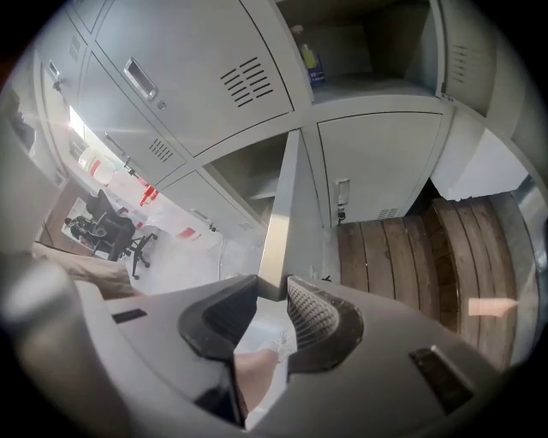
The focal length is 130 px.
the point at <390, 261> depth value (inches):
12.9
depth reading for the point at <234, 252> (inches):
29.0
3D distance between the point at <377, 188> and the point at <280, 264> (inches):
13.6
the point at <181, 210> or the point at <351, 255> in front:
point at <351, 255>
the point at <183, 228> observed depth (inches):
24.6
